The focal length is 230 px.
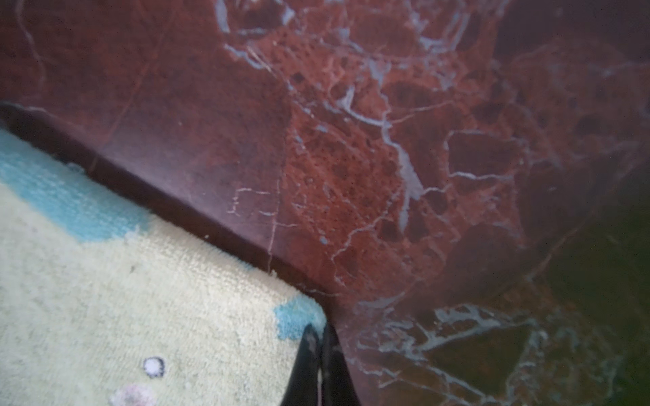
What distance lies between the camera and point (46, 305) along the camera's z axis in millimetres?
89

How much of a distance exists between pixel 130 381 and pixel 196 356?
0.104 ft

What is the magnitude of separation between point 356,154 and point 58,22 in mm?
101

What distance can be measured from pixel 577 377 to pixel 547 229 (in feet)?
0.250

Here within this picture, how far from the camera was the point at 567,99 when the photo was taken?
79 millimetres

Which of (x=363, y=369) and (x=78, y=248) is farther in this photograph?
(x=363, y=369)

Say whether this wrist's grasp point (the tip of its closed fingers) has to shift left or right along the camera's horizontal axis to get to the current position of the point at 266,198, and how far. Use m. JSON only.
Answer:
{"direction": "left", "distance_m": 0.017}

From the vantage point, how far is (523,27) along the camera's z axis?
2.90 inches

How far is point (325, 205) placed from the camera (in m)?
0.086

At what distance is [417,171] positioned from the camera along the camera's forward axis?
0.275 ft

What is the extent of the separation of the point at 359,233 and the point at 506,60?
0.073 m

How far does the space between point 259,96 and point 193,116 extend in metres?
0.024

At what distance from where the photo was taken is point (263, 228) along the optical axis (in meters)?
0.088

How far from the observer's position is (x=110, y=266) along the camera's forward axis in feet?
0.278

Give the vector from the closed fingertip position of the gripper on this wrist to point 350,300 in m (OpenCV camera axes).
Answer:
(0.015, -0.013, 0.001)

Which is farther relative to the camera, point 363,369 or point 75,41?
point 363,369

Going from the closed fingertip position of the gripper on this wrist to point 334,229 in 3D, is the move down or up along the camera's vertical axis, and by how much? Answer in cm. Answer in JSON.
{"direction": "up", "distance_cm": 4.1}

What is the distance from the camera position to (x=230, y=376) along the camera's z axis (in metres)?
0.096

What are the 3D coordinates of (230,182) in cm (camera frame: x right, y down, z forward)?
(-3.1, -0.7, 8.3)

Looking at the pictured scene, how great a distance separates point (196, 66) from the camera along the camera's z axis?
0.074 m

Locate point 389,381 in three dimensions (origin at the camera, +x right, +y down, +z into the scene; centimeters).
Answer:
(3.4, 7.7, 10.6)

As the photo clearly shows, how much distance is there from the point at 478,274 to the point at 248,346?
3.85 inches

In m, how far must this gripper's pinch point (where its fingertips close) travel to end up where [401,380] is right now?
0.049

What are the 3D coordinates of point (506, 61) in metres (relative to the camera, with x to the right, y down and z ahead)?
(0.063, -0.044, 0.076)

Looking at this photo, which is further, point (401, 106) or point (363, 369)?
point (363, 369)
